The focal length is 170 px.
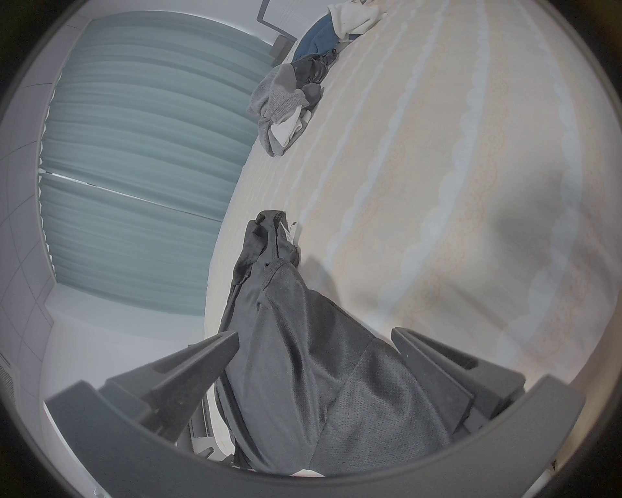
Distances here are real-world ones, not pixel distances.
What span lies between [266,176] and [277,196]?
17.2 centimetres

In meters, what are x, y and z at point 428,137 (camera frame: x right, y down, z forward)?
(0.097, -0.092, 0.105)

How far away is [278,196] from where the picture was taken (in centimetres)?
33.1

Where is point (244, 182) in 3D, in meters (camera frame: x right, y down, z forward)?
(-0.343, -0.343, 0.798)

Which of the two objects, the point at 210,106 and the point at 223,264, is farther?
the point at 210,106

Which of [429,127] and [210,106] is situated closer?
[429,127]

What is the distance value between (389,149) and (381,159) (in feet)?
0.04

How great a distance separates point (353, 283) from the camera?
14.0cm

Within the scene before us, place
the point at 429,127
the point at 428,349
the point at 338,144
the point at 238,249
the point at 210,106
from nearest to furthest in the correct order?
the point at 428,349, the point at 429,127, the point at 338,144, the point at 238,249, the point at 210,106

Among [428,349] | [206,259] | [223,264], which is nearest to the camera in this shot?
[428,349]

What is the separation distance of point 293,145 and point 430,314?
0.39 meters

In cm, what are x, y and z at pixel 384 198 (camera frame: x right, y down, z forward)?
(6.3, -4.3, 13.3)

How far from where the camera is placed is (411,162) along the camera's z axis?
0.12 metres

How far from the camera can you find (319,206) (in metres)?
0.21

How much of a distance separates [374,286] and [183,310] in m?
2.85

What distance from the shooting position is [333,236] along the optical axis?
17.4 centimetres

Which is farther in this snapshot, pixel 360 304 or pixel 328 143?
pixel 328 143

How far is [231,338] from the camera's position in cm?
8.3

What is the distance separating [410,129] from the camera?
0.391 ft

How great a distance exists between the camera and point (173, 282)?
174.5 cm

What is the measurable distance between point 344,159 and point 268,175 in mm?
315

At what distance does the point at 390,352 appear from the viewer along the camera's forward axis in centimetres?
9.2

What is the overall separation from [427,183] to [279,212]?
231mm
